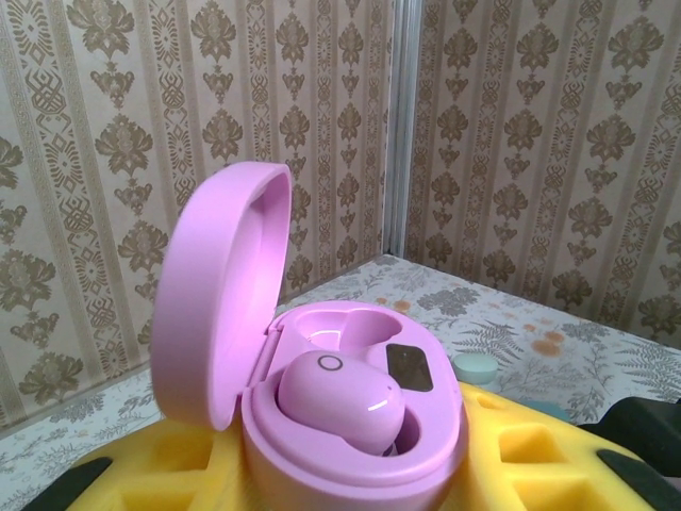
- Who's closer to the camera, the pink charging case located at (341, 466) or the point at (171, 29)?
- the pink charging case located at (341, 466)
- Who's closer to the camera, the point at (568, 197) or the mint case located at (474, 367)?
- the mint case located at (474, 367)
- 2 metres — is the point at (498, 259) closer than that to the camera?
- yep
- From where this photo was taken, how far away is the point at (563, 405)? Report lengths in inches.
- 20.3 inches
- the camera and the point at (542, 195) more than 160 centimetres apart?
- nope
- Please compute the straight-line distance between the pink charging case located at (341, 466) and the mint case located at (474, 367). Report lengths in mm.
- 531 millimetres
